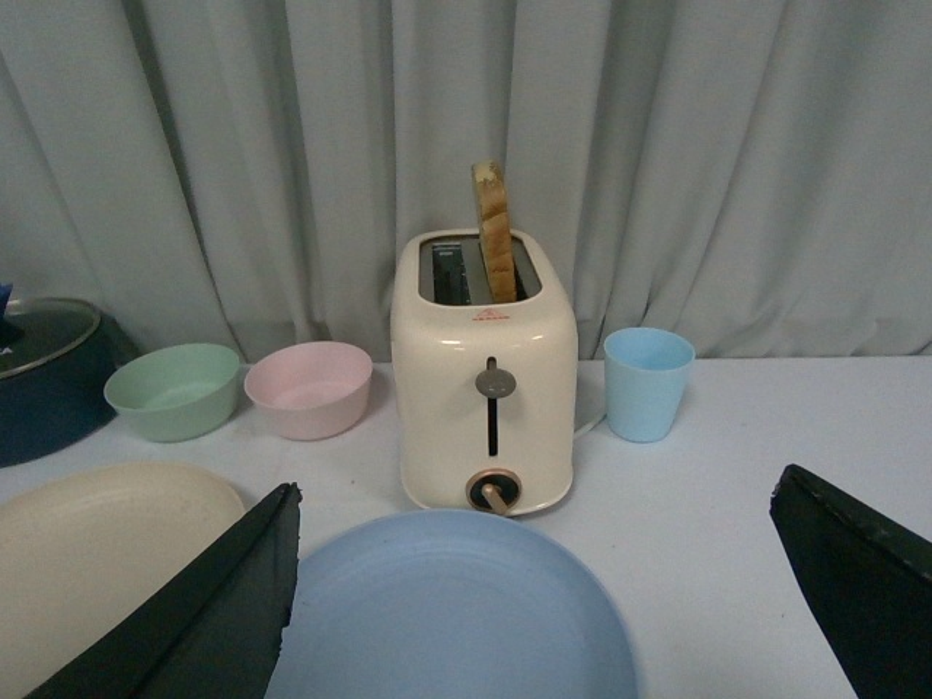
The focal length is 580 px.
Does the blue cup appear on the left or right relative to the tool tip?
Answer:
right
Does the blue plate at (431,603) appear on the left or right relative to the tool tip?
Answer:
left
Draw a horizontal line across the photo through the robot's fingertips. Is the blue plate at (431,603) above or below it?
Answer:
below
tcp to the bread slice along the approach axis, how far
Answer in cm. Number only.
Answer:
34.3
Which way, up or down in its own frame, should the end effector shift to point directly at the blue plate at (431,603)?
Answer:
down
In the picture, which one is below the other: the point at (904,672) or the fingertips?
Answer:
the point at (904,672)
